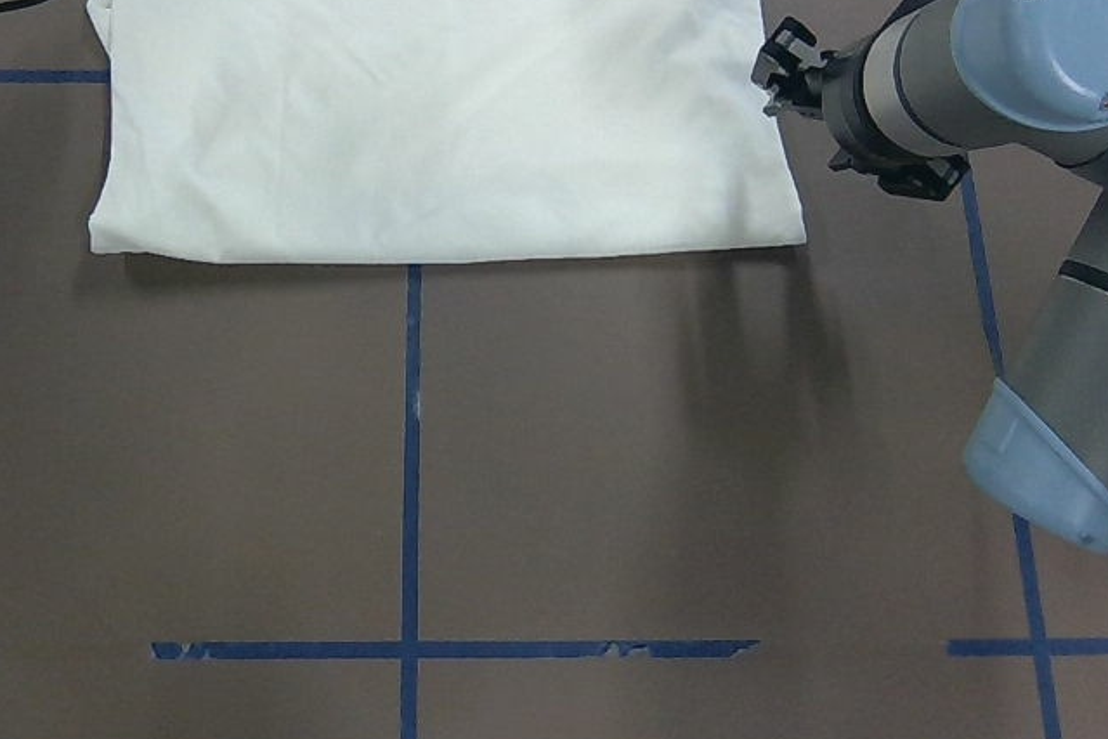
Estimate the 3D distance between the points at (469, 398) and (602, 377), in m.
0.09
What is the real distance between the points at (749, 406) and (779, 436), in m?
0.03
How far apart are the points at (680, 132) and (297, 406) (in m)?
0.33
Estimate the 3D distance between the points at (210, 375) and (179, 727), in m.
0.22
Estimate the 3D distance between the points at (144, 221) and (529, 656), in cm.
37.7
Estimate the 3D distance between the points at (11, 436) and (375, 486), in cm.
24.4
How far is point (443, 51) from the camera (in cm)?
89.7
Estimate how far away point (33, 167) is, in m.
0.87
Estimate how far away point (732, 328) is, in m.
0.83
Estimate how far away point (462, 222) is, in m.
0.84
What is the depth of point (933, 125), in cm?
57.3
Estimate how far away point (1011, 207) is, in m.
0.86
